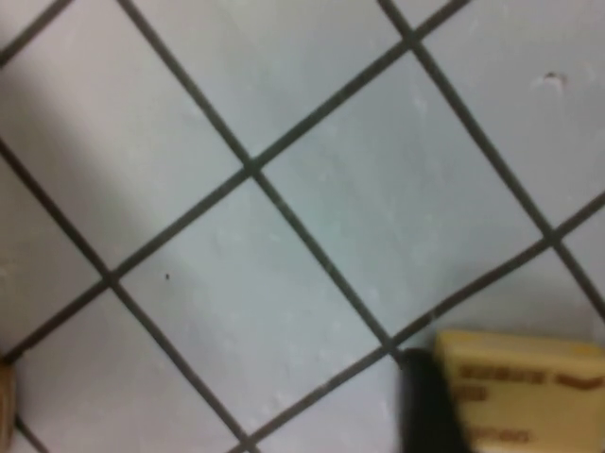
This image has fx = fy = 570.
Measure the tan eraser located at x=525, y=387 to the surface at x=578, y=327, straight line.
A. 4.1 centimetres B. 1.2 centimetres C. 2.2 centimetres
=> C.
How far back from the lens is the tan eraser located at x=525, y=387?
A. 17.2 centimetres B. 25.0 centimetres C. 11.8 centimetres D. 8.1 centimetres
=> C.
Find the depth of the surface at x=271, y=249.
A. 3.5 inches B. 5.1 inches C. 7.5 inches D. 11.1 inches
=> B.
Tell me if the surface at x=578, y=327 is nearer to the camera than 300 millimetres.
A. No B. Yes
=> B.
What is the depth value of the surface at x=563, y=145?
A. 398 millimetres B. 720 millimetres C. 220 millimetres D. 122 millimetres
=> D.
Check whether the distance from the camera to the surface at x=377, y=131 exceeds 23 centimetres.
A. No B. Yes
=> A.
